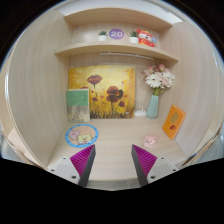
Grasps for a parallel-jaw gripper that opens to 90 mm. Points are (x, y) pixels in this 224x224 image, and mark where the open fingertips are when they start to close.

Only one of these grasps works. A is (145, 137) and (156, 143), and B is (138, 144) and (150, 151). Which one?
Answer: A

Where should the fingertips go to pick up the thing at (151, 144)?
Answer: [[144, 138], [155, 145]]

